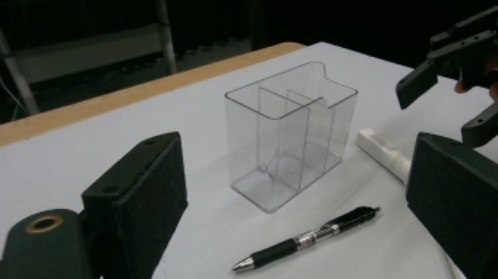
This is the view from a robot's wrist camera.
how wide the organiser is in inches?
5.2
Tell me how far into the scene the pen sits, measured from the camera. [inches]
10.4
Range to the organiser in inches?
10.3
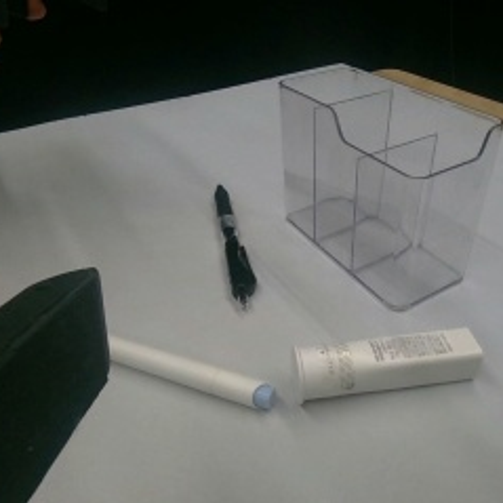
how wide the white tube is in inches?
1.0
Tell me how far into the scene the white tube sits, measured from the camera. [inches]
8.2
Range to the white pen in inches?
8.7
